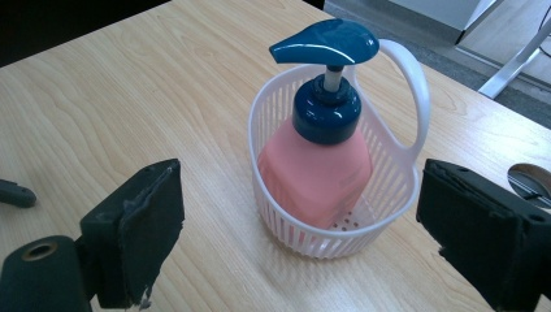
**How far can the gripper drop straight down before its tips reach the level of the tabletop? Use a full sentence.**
The tool tip's height over the tabletop is 144 mm.

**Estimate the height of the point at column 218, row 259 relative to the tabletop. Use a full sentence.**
Relative to the tabletop, the height of the point at column 218, row 259 is 0 mm.

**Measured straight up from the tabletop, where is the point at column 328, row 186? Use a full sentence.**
Measured up from the tabletop, the point at column 328, row 186 is at 89 mm.

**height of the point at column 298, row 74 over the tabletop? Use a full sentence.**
Measured up from the tabletop, the point at column 298, row 74 is at 89 mm.

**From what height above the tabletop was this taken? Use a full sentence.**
The camera is 240 mm above the tabletop.

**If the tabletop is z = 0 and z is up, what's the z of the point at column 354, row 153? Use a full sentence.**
Relative to the tabletop, the height of the point at column 354, row 153 is 102 mm.

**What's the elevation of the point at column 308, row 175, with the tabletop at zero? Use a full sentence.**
Relative to the tabletop, the height of the point at column 308, row 175 is 94 mm.

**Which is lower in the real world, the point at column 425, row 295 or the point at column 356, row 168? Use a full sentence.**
Of the point at column 425, row 295 and the point at column 356, row 168, the point at column 425, row 295 is lower.

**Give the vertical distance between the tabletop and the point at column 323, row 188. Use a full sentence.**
Measured up from the tabletop, the point at column 323, row 188 is at 88 mm.

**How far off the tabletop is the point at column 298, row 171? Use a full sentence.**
The point at column 298, row 171 is 94 mm above the tabletop.

